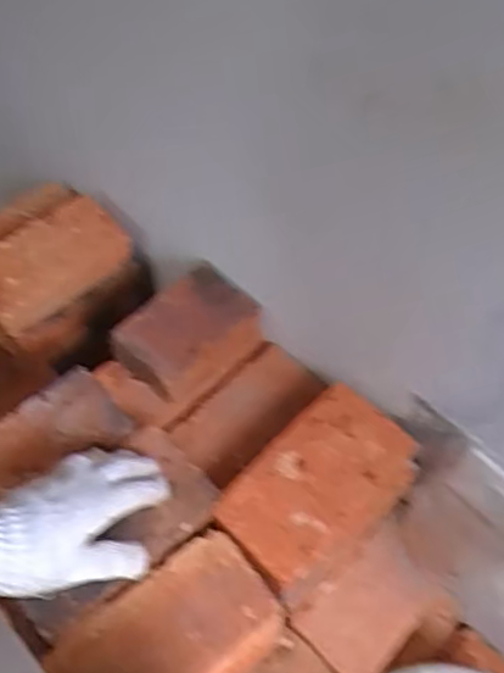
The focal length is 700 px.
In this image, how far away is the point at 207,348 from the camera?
28.71 inches

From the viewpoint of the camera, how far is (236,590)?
61.7cm

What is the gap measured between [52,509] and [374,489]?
0.30 meters

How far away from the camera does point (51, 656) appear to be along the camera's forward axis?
58.9cm

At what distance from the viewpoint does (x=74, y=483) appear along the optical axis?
56.5 cm

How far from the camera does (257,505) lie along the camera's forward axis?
2.160 feet

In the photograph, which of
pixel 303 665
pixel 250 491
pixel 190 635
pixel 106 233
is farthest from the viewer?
pixel 106 233

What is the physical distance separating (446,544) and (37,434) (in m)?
0.43

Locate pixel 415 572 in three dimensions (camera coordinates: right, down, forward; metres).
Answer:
(0.177, 0.255, 0.775)

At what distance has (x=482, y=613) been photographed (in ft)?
2.99

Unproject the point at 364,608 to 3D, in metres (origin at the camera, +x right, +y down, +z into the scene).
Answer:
(0.119, 0.289, 0.762)

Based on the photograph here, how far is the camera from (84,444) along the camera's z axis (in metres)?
0.67

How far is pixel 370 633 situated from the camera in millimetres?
749

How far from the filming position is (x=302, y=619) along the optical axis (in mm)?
752

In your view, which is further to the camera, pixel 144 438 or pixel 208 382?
pixel 208 382

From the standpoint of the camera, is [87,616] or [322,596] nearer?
[87,616]

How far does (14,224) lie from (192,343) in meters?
0.32

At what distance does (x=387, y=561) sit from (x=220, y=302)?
0.34m

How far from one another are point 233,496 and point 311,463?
0.08 meters

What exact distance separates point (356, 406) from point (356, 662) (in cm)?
26.3

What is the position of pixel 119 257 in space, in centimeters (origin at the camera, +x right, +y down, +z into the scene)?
(-16.9, -10.0, 87.9)

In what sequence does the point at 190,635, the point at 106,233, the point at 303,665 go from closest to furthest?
the point at 190,635
the point at 303,665
the point at 106,233

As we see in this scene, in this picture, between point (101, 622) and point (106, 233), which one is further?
point (106, 233)
